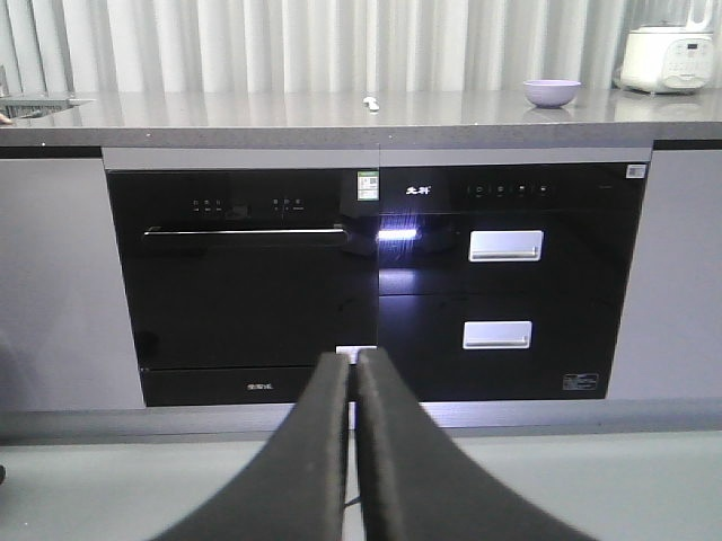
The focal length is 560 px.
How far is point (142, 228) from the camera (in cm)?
124.3
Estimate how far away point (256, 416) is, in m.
1.454
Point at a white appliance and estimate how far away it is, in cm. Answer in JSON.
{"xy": [668, 56], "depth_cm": 153.7}
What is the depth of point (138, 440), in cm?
147.1
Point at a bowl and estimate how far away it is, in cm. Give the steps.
Location: (545, 92)
Edge pixels: (525, 93), (575, 93)
Size in the image = 575 - 525 = 50 px
Actual size ≈ 11.5 cm
Depth = focal length × actual size / size in the image = 560 × 11.5 / 50 = 128.8 cm
